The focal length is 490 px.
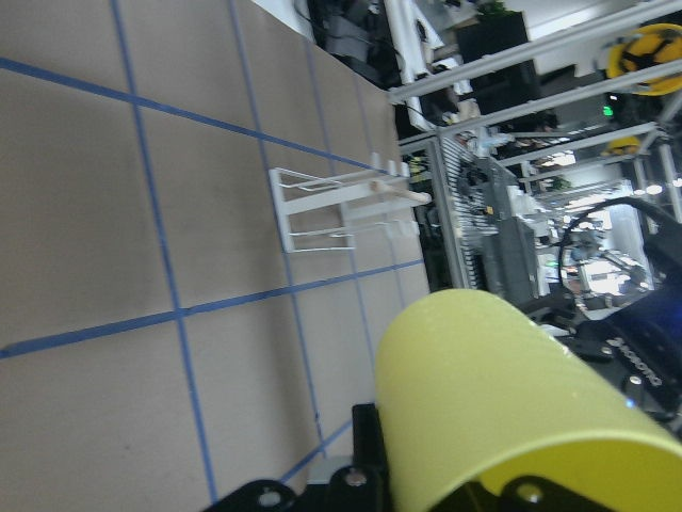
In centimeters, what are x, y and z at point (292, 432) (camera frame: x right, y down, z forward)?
(-8.3, 28.1, 79.7)

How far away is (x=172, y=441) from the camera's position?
58.6 centimetres

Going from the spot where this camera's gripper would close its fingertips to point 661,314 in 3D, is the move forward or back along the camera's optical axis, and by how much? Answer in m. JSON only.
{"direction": "forward", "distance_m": 0.176}

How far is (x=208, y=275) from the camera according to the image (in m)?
0.688

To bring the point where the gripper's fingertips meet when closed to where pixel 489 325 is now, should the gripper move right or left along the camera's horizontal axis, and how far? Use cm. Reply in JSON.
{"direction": "right", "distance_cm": 3.1}

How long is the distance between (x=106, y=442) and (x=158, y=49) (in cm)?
51.3

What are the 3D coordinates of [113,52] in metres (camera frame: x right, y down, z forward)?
(-0.291, -0.259, 0.622)

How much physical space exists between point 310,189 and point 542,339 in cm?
86.4

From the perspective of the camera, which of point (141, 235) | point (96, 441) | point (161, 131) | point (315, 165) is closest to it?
point (96, 441)

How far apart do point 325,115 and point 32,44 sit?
660mm

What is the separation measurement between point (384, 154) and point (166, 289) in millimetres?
920

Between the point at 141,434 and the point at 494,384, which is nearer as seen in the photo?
the point at 494,384

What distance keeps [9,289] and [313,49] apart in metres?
0.871

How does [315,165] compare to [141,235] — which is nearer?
[141,235]

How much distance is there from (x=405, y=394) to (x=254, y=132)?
2.577ft

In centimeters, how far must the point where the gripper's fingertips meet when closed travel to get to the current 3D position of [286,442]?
66.4

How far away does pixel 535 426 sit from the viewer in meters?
0.102

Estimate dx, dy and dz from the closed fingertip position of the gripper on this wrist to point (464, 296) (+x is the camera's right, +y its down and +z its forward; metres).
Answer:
(0.029, -0.044, 0.010)

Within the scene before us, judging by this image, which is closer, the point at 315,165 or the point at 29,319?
the point at 29,319

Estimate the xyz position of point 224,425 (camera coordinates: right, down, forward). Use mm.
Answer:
(-160, 224, 662)

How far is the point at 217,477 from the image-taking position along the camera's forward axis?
0.633 meters

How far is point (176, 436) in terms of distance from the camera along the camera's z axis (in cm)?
59.1

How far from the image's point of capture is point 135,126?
0.630 m

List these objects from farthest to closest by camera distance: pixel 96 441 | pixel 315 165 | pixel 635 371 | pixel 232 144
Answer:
pixel 315 165 → pixel 232 144 → pixel 96 441 → pixel 635 371

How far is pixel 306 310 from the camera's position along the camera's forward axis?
907 mm

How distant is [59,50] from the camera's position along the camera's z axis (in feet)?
1.818

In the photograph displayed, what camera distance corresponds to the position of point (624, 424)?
10.5 centimetres
